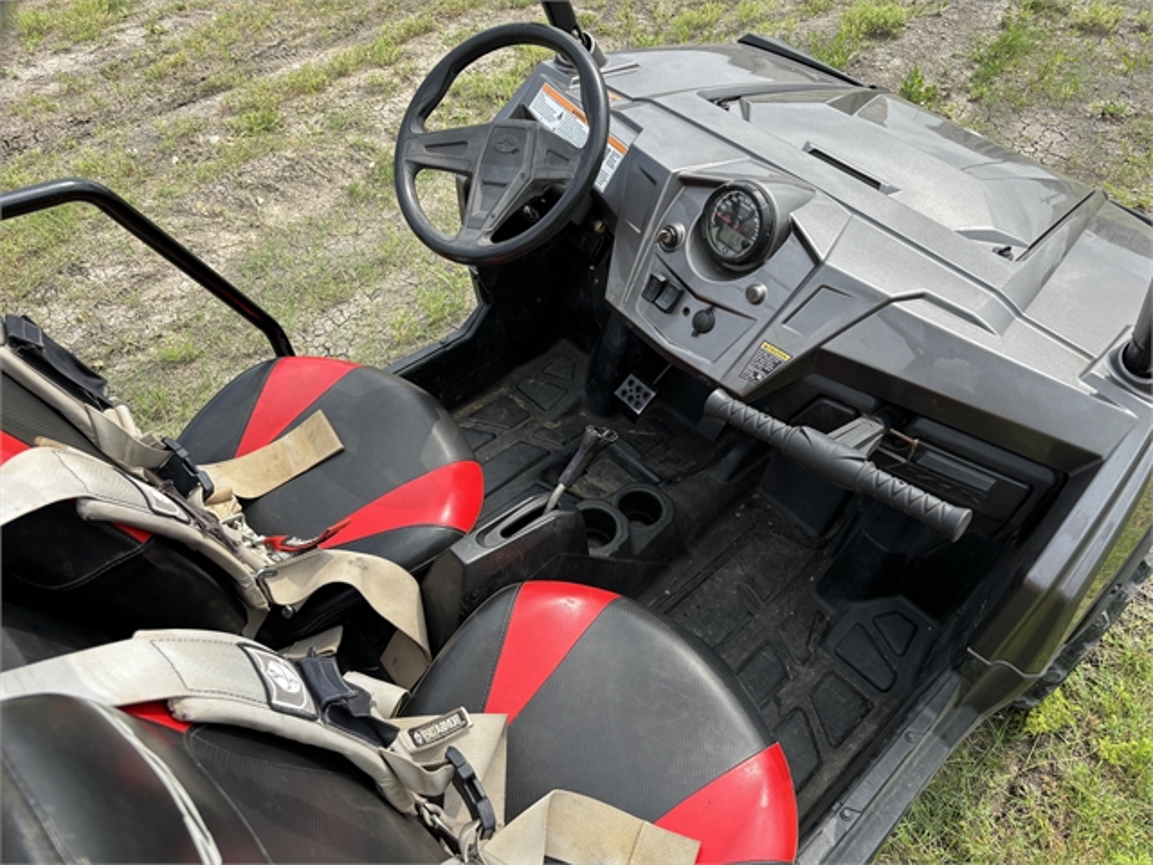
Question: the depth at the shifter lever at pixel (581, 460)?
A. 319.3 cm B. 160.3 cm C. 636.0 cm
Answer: B

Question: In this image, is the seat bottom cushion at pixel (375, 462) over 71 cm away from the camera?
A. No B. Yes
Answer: B

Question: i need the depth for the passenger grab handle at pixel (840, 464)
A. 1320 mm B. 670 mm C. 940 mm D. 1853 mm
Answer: A

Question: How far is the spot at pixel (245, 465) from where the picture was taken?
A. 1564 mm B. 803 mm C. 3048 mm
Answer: A

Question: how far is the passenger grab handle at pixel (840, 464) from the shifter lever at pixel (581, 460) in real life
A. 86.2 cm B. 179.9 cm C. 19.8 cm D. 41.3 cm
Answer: D

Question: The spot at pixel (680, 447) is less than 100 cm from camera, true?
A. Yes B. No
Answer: B

